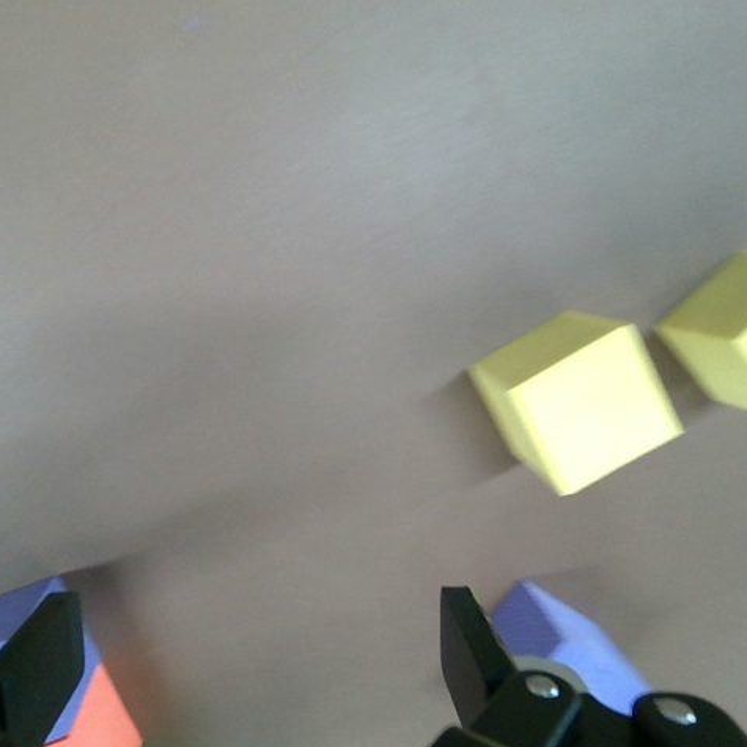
(1) quick one: does the purple block near (535, 623) move right or left to get to the orange block near (104, 728)?
Solution: left
(2) The gripper should steer clear of the purple block near (535, 623). Does that mean moving down or up in the image?
Solution: up
